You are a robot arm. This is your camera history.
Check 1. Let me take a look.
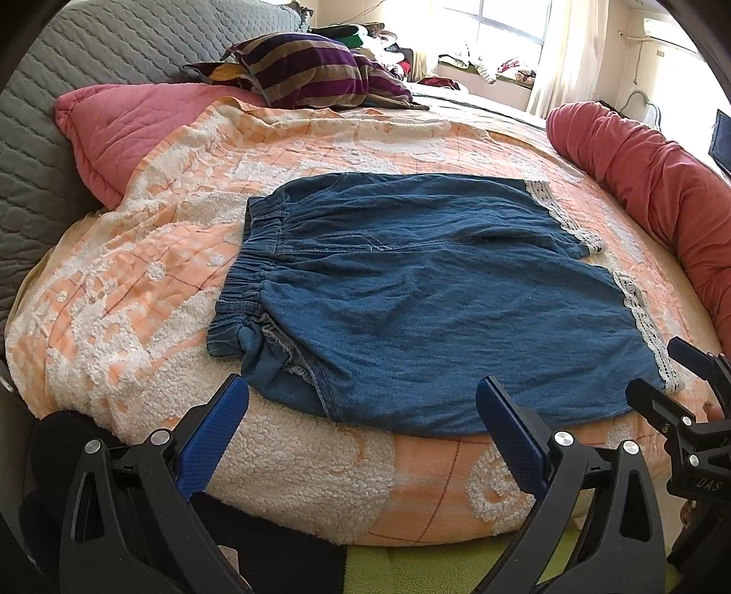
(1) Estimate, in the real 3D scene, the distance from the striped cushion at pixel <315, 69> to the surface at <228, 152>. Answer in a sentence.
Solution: The surface at <228, 152> lies at a distance from the striped cushion at pixel <315, 69> of about 34.2 cm.
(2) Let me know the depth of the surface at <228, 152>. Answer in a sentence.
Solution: The range from the camera to the surface at <228, 152> is 44.2 cm.
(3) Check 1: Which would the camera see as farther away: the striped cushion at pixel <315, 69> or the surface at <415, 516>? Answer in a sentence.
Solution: Of the striped cushion at pixel <315, 69> and the surface at <415, 516>, the camera is farther from the striped cushion at pixel <315, 69>.
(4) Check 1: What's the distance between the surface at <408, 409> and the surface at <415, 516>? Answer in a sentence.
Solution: In the real scene, the surface at <408, 409> and the surface at <415, 516> are separated by 7.2 cm, point to point.
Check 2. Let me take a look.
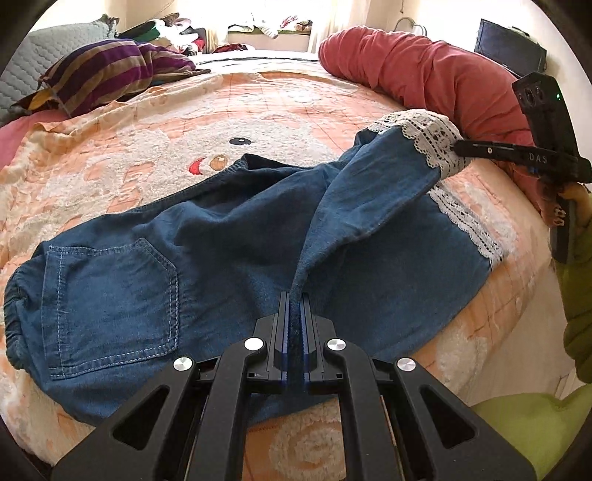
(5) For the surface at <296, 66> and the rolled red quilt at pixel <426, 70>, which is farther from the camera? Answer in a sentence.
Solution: Of the surface at <296, 66> and the rolled red quilt at pixel <426, 70>, the one with the larger depth is the surface at <296, 66>.
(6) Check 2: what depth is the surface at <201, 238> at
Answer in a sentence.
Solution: The z-distance from the camera to the surface at <201, 238> is 14.9 cm.
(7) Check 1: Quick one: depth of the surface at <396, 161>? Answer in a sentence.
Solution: From the lens, the surface at <396, 161> is about 44.9 cm away.
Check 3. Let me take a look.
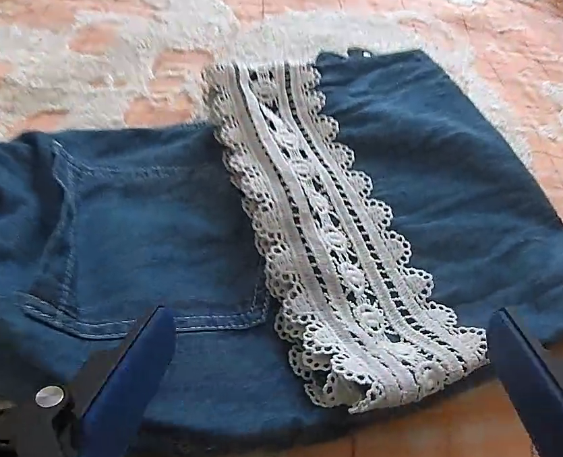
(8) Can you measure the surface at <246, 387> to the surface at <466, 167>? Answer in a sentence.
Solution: The vector from the surface at <246, 387> to the surface at <466, 167> has a length of 16.8 cm.
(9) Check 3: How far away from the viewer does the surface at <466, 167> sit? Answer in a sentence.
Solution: The surface at <466, 167> sits 21.8 cm from the camera.
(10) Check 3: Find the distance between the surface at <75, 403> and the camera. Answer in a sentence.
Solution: From the lens, the surface at <75, 403> is about 7.3 cm away.
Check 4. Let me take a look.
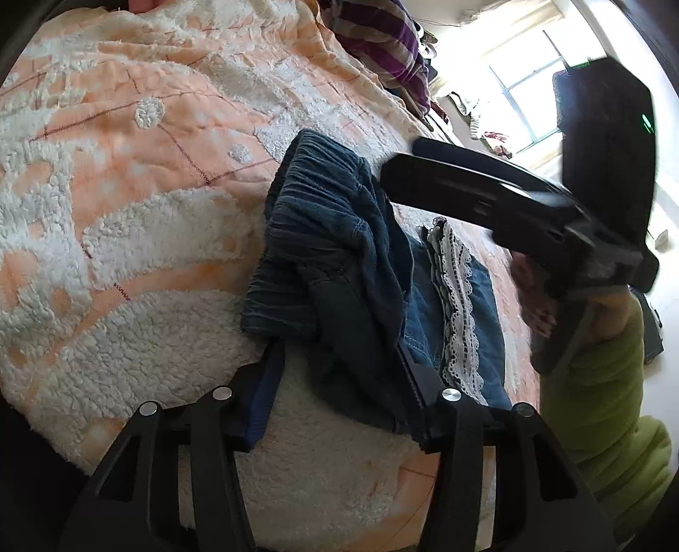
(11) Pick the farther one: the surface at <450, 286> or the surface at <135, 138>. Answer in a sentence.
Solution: Out of the surface at <450, 286> and the surface at <135, 138>, the one further from the camera is the surface at <450, 286>.
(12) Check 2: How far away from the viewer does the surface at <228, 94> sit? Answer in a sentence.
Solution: The surface at <228, 94> sits 43.9 cm from the camera.
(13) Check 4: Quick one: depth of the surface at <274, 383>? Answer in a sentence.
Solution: The camera sees the surface at <274, 383> at a depth of 9.2 cm.
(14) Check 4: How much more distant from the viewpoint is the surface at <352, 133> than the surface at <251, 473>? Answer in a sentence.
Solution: Along the optical axis, the surface at <352, 133> is offset behind the surface at <251, 473> by 22.2 cm.
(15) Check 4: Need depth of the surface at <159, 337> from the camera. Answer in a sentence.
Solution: Along the camera's viewing axis, the surface at <159, 337> is 7.7 cm out.
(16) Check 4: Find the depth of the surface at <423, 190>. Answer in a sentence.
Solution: The camera sees the surface at <423, 190> at a depth of 8.0 cm.
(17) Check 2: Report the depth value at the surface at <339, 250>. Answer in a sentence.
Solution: The range from the camera to the surface at <339, 250> is 15.0 cm.
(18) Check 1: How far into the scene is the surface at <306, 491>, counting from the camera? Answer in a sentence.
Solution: Measured from the camera, the surface at <306, 491> is 13.8 cm away.
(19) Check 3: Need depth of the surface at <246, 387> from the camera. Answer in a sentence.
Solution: The surface at <246, 387> has a depth from the camera of 14.8 cm.
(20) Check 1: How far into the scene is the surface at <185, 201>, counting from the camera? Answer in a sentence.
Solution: Judging by eye, the surface at <185, 201> is 32.3 cm from the camera.
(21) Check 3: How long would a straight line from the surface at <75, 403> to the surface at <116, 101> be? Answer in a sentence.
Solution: distance from the surface at <75, 403> to the surface at <116, 101> is roughly 24.8 cm
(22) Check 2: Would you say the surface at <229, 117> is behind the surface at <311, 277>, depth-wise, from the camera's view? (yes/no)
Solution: yes
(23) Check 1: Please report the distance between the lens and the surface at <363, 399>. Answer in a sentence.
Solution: The depth of the surface at <363, 399> is 15.9 cm.
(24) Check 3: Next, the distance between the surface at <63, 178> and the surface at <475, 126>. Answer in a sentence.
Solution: The Euclidean distance from the surface at <63, 178> to the surface at <475, 126> measures 24.1 cm.
